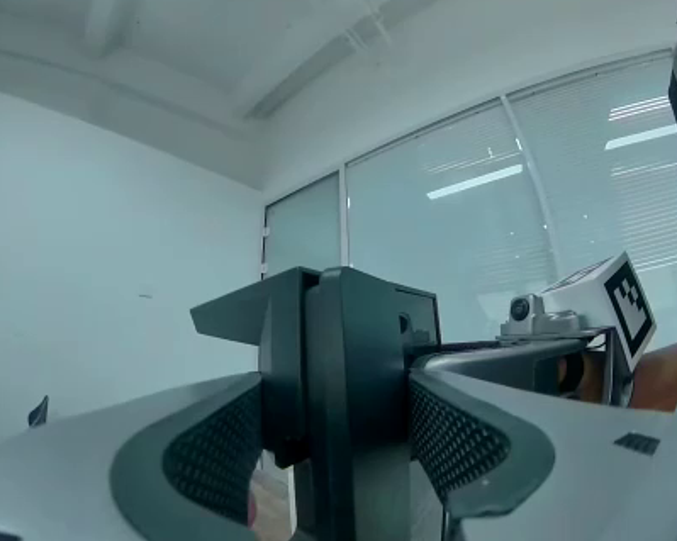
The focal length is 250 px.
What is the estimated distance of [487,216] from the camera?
3.637ft

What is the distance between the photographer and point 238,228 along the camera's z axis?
215.1 cm

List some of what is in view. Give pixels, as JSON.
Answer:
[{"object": "black telephone", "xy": [346, 404]}]

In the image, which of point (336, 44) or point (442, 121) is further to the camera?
point (336, 44)

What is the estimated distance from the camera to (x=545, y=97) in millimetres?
922

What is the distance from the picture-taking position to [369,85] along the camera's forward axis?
5.642 feet

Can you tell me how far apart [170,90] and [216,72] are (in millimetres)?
494

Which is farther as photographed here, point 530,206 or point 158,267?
point 158,267

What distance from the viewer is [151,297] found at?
61.19 inches

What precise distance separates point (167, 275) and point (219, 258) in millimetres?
448

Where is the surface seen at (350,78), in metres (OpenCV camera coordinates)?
(0.107, -1.667, 1.877)

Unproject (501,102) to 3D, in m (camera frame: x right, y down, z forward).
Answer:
(0.892, -0.895, 1.079)

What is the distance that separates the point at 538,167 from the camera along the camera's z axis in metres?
0.956

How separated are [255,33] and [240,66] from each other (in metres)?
0.416

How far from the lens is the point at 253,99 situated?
7.282 ft

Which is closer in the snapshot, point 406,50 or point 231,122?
point 406,50

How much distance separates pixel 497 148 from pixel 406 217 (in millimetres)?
617

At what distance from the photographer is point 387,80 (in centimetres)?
160.0
